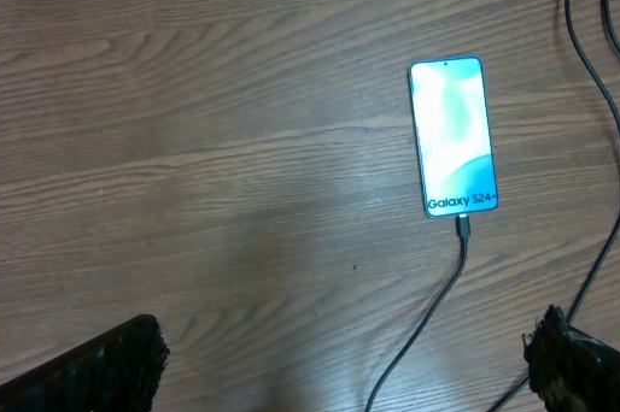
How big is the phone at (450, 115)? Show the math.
Physical size ≈ 15.9 cm
Endpoints: (443, 60), (463, 215)
Apparent size = √((463 - 443)² + (215 - 60)²) = 156 px
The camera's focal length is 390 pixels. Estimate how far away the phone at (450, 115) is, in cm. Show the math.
Distance from the camera = focal length · physical size / apparent size = 390 · 15.9 / 156 = 39.8 cm
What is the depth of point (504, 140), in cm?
40.9
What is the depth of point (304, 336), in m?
0.395
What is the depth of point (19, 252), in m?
0.377
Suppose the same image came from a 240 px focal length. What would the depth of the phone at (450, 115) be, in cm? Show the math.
Distance from the camera = focal length · physical size / apparent size = 240 · 15.9 / 156 = 24.5 cm
